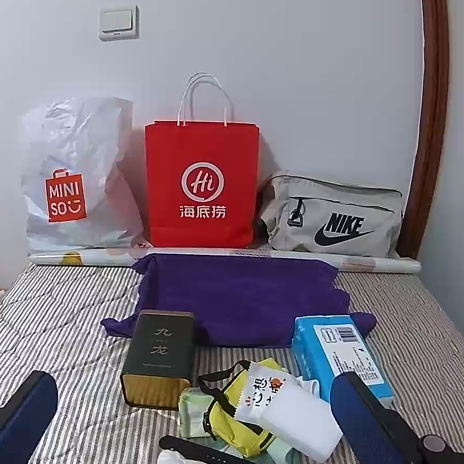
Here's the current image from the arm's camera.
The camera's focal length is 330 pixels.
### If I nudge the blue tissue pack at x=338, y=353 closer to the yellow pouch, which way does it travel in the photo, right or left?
Left.

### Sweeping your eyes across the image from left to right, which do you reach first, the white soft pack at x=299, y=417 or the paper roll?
The white soft pack.

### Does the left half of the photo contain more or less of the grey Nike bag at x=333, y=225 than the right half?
Less.

